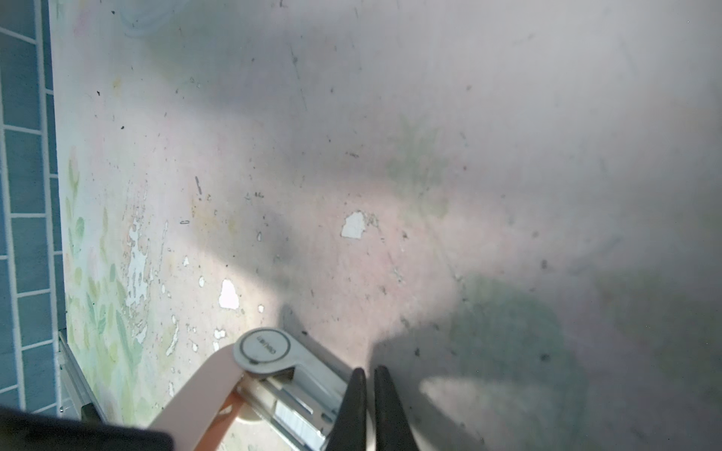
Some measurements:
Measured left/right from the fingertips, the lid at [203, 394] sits 5 centimetres to the left.
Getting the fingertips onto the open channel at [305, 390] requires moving 2 centimetres to the left, 1 centimetre down and 0 centimetres forward.
